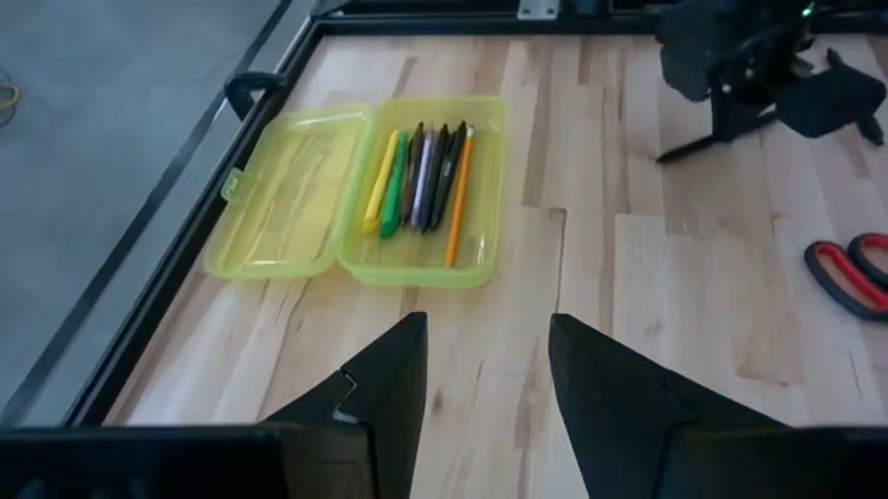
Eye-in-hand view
**Question:** Does the scissors located at column 858, row 269 fall inside a 30 cm radius around the gripper's fingertips? Yes or no?
**Answer:** No.

**Question:** The black pen located at column 451, row 161 is fixed in place; which horizontal direction should the scissors located at column 858, row 269 be shifted to reach it?
**Answer:** left

**Question:** What vertical direction in the picture is the scissors located at column 858, row 269 from the orange pencil located at column 469, row 132, up or down?
**Answer:** down

**Question:** What horizontal direction, left or right, takes the scissors located at column 858, row 269 to the yellow pen located at column 375, row 207 in this picture?
**Answer:** left

**Question:** The black pen located at column 451, row 161 is the goal: which vertical direction on screen gets the scissors located at column 858, row 269 there?
**Answer:** up

**Question:** Using the orange pencil located at column 469, row 132 as the anchor, say whether the scissors located at column 858, row 269 is right or left of it in the image.
**Answer:** right

